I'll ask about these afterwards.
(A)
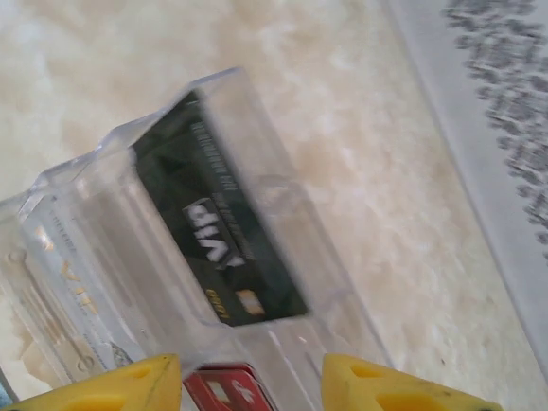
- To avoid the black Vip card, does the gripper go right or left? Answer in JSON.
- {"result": "right"}
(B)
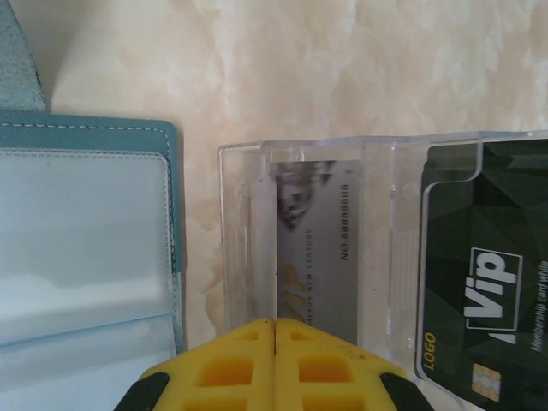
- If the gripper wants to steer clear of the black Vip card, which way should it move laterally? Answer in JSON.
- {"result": "left"}
